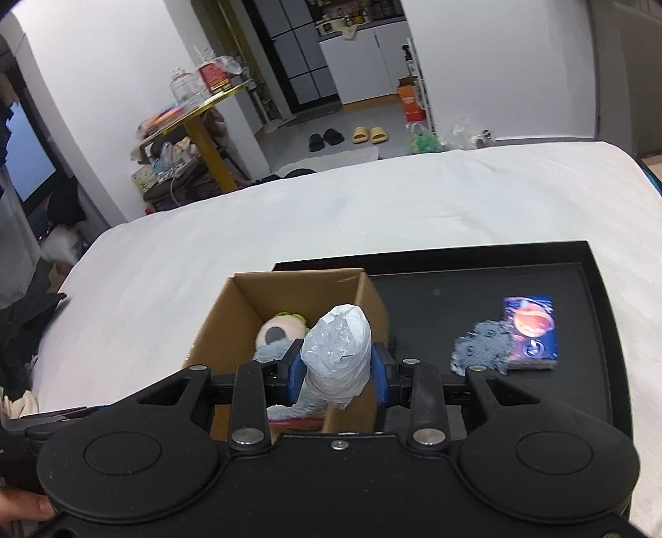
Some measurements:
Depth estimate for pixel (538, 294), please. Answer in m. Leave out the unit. 0.283
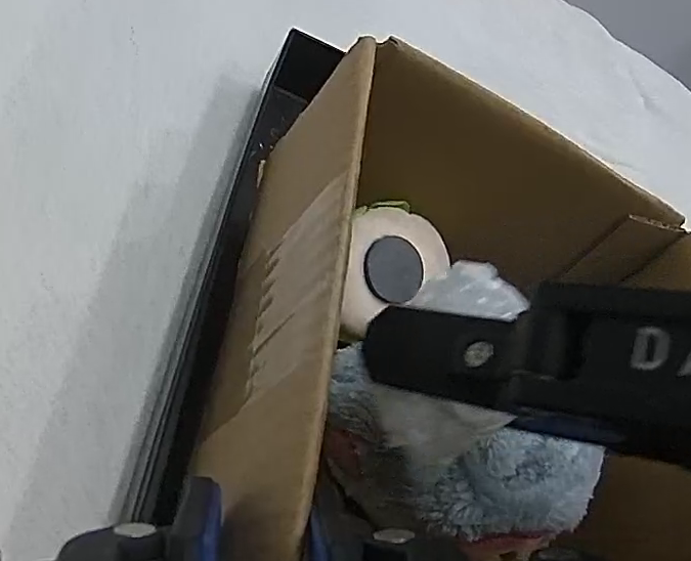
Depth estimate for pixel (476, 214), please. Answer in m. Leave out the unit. 0.285
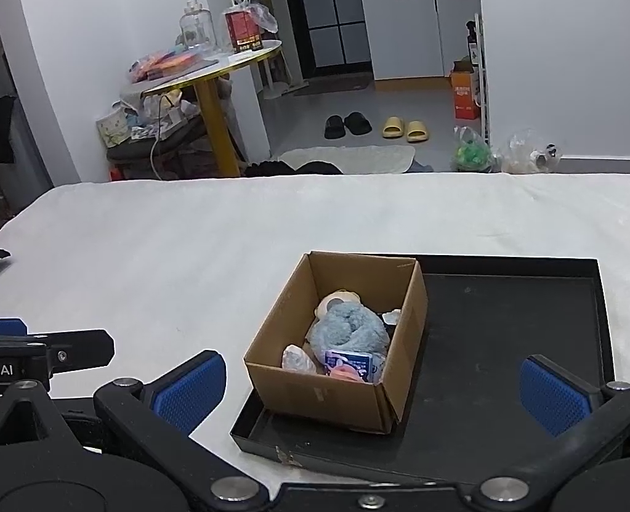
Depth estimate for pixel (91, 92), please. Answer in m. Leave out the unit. 1.694
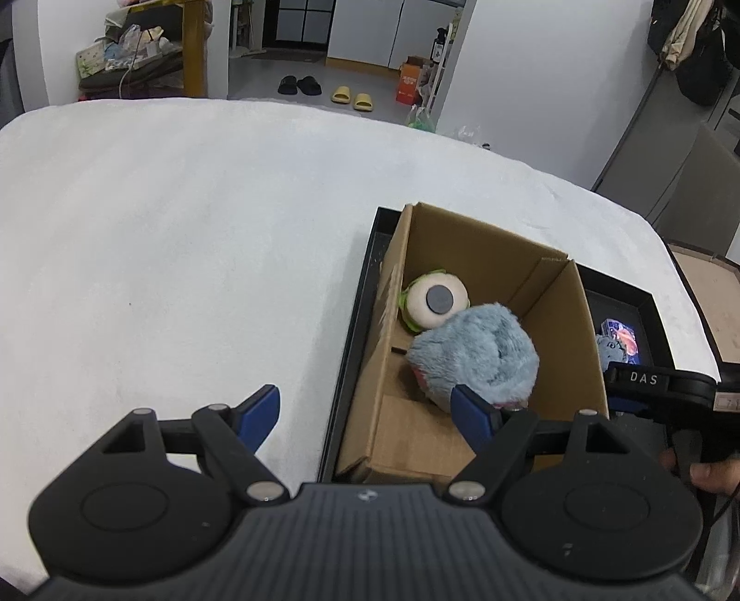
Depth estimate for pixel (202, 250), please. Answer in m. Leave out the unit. 0.321
